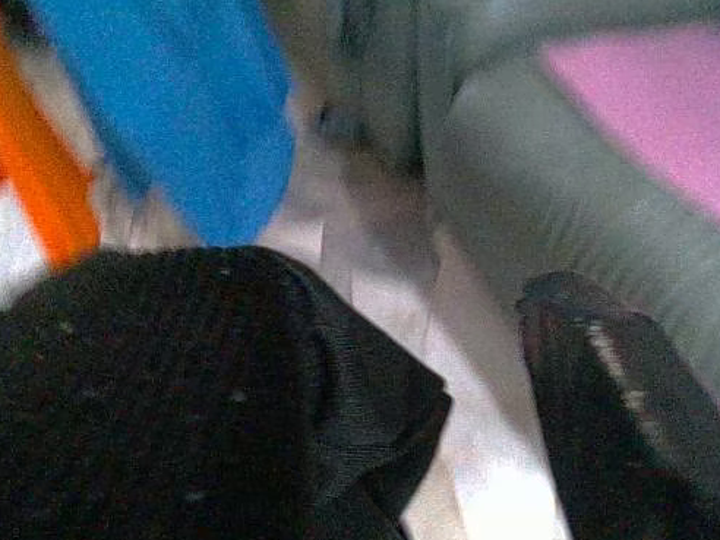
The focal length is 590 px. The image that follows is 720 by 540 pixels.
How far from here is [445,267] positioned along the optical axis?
1054 mm

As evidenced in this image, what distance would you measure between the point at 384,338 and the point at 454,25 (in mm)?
716

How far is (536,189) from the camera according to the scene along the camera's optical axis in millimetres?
663

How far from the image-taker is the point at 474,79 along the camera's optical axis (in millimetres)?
744

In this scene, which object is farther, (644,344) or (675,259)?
(675,259)

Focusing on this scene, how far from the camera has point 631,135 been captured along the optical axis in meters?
0.635

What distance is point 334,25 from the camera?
3.442 ft

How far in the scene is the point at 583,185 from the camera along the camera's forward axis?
62.3 centimetres

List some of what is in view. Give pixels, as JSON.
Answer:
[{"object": "dark knit", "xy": [113, 432]}]

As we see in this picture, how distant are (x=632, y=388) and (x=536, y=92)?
2.269ft

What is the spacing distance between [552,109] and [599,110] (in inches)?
2.00

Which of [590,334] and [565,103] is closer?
[590,334]

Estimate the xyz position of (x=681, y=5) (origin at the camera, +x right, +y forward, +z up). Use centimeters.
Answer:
(45.4, 82.3, 37.5)

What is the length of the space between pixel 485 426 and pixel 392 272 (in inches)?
12.66

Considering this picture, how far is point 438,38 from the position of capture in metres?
0.783

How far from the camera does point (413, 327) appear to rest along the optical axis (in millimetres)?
970

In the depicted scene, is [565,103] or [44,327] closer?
[44,327]

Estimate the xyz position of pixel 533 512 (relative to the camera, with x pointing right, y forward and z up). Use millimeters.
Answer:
(229, 779, -320)
